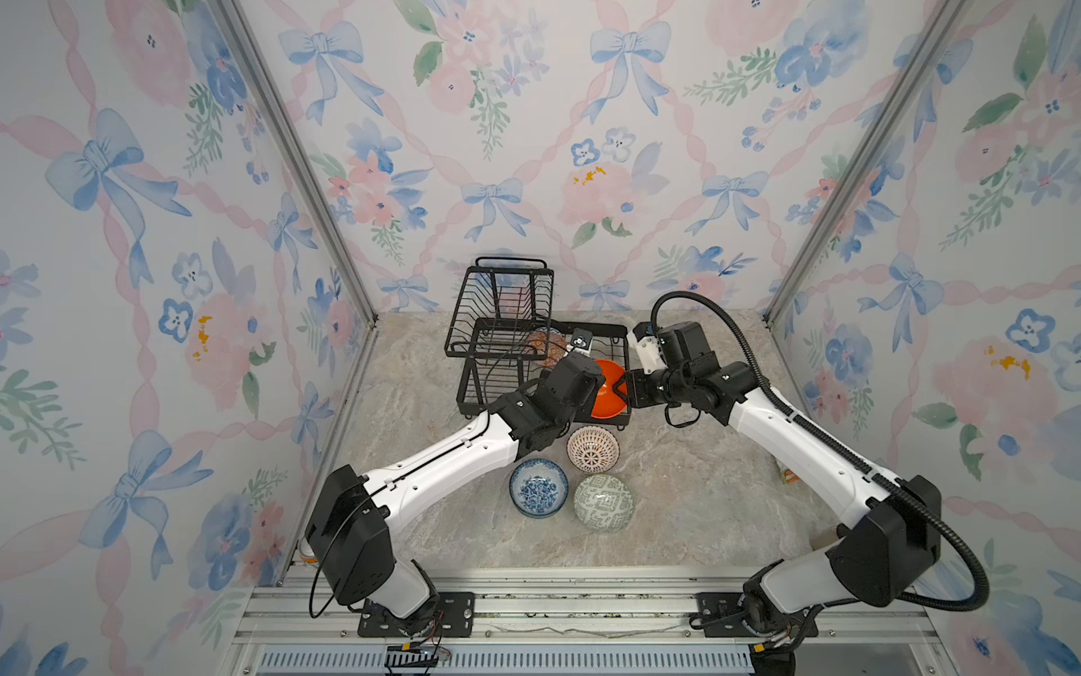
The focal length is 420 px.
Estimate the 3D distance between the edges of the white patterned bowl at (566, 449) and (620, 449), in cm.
11.9
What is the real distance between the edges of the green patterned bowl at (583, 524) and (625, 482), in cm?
12.1
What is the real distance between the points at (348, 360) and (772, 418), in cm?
105.4
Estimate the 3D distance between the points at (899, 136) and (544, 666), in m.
1.192
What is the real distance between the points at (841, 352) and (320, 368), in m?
1.239
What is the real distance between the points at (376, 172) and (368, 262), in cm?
26.4
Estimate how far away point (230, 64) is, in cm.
73.0
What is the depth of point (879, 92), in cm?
81.6
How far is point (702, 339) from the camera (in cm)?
62.4
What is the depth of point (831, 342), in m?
1.024
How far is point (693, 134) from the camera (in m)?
0.883
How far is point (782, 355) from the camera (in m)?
1.206
